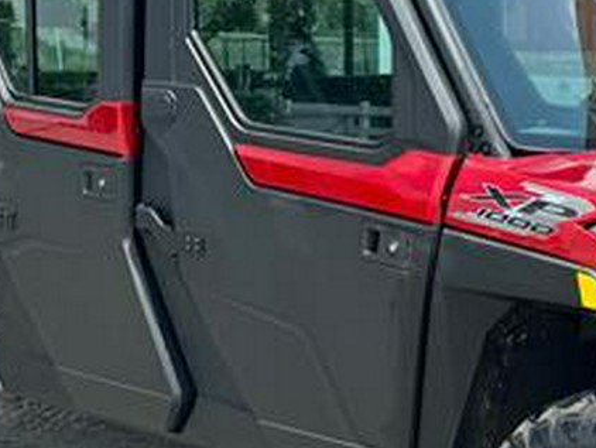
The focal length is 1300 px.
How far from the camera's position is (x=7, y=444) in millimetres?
5592

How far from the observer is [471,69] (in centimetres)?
347

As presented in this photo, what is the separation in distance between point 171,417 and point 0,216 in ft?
3.35

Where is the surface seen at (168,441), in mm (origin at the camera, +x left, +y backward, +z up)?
(549, -5529, -925)

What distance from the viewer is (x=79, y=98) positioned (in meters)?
4.36

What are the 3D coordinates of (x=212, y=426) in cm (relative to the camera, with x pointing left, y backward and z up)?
(27, -416, -65)

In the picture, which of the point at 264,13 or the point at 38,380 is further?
the point at 38,380

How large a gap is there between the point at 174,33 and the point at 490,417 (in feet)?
4.99

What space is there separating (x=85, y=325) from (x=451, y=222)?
5.08 ft

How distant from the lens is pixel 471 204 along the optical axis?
3.41 m

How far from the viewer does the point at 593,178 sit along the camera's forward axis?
3.33 meters

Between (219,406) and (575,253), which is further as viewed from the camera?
(219,406)

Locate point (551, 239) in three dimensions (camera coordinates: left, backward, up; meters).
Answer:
(-0.64, -3.27, -0.04)

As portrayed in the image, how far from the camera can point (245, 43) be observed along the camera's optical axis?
3958 mm

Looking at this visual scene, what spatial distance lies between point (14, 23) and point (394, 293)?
1.83 m

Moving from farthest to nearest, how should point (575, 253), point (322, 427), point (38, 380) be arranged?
point (38, 380)
point (322, 427)
point (575, 253)

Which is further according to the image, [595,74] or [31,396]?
[31,396]

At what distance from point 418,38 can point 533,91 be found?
1.16 feet

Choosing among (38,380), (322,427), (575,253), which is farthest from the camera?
(38,380)

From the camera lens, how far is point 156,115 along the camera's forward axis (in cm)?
411

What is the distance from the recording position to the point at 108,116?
13.8ft

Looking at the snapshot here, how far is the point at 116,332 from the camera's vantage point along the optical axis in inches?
171

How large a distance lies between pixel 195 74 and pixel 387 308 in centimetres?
98
